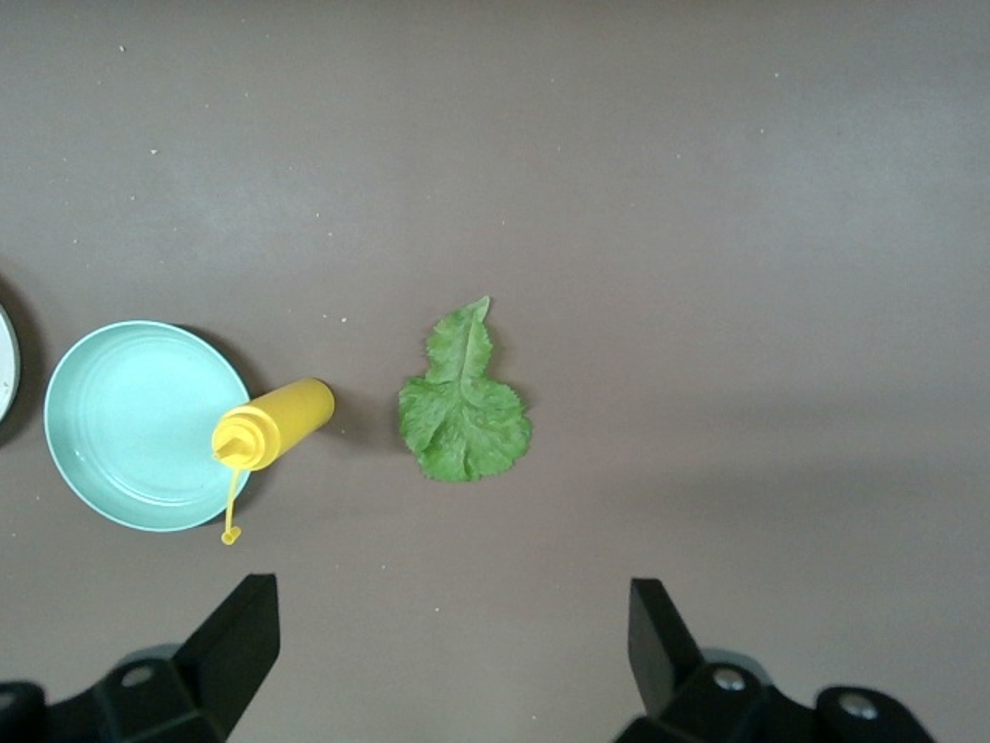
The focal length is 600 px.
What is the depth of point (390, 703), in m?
0.606
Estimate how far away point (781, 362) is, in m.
0.535
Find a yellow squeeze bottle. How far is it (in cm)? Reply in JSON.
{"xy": [256, 432], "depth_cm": 40.8}
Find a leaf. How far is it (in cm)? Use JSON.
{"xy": [466, 426], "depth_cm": 54.7}
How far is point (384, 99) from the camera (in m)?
0.514
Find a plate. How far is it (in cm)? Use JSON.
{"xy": [139, 395], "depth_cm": 56.1}
